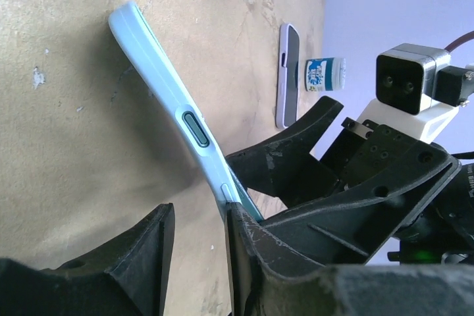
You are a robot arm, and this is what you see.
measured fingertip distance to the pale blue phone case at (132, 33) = 88 mm.
